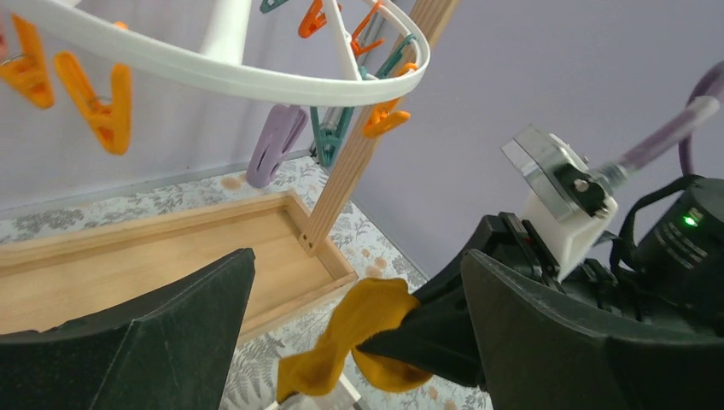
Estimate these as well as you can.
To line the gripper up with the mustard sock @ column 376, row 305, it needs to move 1 centimetre right.
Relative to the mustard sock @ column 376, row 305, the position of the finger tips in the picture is higher.
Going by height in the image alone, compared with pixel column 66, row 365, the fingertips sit higher.
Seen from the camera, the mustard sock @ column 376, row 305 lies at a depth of 24 centimetres.
